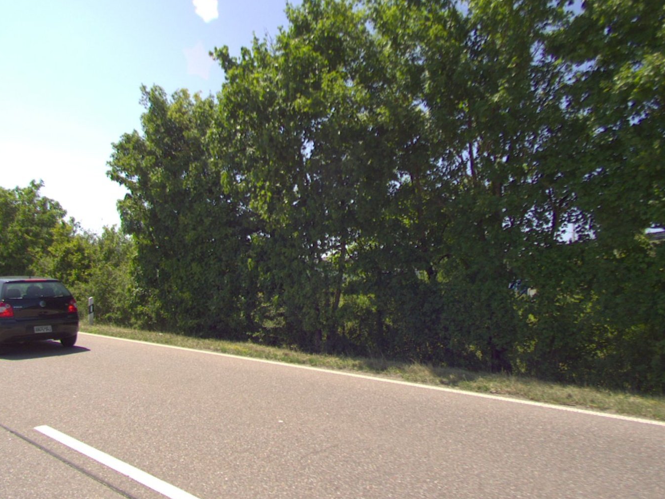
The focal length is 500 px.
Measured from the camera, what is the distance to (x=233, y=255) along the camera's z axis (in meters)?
11.8

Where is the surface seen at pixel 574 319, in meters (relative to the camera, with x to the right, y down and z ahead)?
(3.54, 1.01, 7.56)

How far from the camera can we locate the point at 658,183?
695 centimetres

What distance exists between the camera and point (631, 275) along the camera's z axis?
7149mm

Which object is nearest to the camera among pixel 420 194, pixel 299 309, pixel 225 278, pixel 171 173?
pixel 420 194

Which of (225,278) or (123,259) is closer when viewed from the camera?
(225,278)

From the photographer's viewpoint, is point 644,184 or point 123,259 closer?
point 644,184

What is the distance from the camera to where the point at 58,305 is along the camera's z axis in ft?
24.6

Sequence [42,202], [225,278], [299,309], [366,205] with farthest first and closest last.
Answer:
[42,202]
[225,278]
[299,309]
[366,205]

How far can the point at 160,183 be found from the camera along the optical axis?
12578mm

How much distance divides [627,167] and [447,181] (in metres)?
3.99

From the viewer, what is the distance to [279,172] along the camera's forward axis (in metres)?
9.75

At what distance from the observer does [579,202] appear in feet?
25.1

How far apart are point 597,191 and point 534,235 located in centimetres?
102

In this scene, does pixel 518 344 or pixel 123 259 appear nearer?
pixel 518 344

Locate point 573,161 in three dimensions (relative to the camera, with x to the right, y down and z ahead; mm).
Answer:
(3444, -1226, 7473)

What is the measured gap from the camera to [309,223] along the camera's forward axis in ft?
33.5

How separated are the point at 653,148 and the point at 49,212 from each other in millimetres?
24600

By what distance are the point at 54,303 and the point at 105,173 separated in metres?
8.83

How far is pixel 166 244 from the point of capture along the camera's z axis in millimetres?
13606

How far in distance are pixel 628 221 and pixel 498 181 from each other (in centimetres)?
249

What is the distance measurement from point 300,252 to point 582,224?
16.7 ft

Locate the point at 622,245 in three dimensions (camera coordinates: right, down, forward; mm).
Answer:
(4096, -53, 7409)
